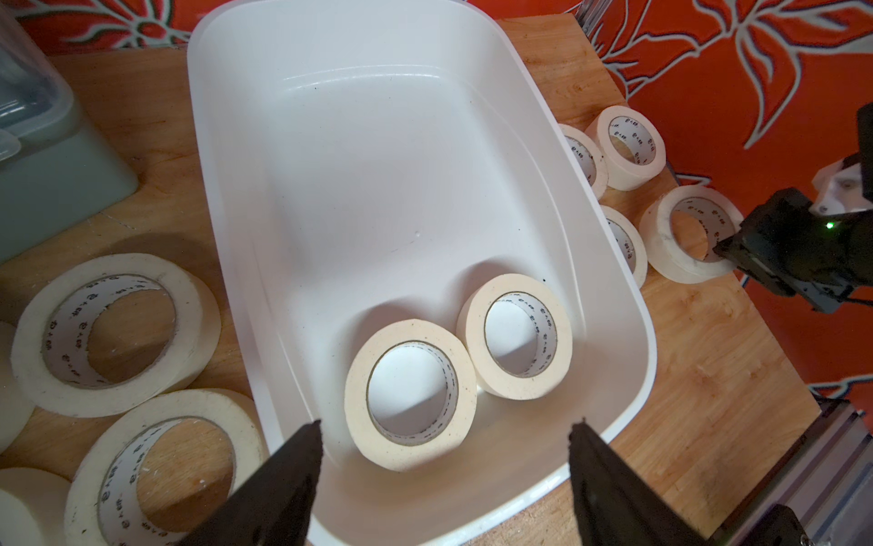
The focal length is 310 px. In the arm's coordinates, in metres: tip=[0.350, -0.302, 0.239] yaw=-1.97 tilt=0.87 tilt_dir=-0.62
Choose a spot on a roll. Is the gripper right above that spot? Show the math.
Roll: pixel (408, 332)
Spot straight below the gripper: (384, 408)
Gap right in the picture ~ 0.015 m
Gap up in the picture ~ 0.060 m
Picture right, in the arm's axes = (cos(yaw), sin(yaw)) = (cos(-1.97), sin(-1.97)) = (-0.389, -0.921)
Picture up, in the arm's axes = (-sin(yaw), cos(yaw)) = (0.921, -0.389)
Move = gap right * picture right + gap up * picture up = 0.015 * (-0.389, -0.921) + 0.060 * (0.921, -0.389) = (0.049, -0.037) m
New position = tip + move = (0.350, -0.302) + (0.049, -0.037) = (0.399, -0.339) m
Distance to move = sqrt(0.049**2 + (-0.037)**2) = 0.061 m
Lined up (within 0.02 m)? 0.061 >= 0.02, so no
